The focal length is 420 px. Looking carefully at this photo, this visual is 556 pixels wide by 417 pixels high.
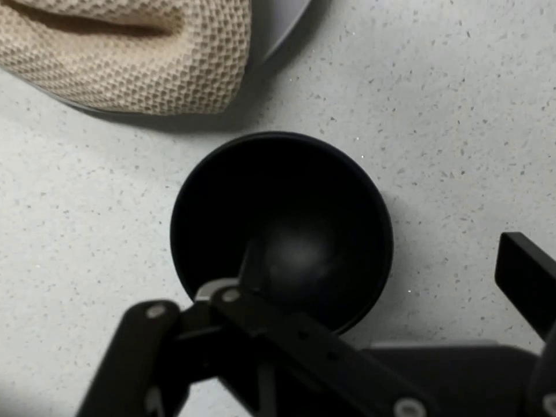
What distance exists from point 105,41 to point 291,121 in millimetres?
116

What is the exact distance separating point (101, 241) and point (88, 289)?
1.60 inches

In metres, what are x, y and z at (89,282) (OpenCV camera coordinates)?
(-0.140, 0.055, 0.326)

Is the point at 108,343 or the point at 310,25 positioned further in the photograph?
the point at 108,343

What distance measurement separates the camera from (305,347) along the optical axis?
0.09 meters

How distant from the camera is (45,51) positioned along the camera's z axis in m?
0.26

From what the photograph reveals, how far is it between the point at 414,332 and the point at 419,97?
0.520 ft

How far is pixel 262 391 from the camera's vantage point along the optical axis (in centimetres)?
10.0

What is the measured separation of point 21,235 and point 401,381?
0.33 m

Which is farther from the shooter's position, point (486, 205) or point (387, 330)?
point (387, 330)

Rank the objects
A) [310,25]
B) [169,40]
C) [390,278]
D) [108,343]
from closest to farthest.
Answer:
[169,40], [310,25], [390,278], [108,343]

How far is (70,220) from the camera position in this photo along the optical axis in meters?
0.32

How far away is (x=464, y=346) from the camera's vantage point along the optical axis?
9.7cm

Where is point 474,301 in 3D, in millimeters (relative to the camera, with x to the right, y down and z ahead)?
(132, 62, 278)

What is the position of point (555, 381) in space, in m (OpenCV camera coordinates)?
(0.050, 0.031, 0.073)

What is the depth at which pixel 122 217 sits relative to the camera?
30.9 centimetres

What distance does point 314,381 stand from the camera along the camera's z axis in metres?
0.08

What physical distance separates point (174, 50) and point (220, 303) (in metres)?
0.16

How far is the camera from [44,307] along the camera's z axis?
337mm

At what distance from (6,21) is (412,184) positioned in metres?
0.26

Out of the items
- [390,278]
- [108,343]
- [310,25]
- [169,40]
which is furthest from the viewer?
[108,343]

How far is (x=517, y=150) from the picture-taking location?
252 millimetres

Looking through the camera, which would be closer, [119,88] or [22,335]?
[119,88]
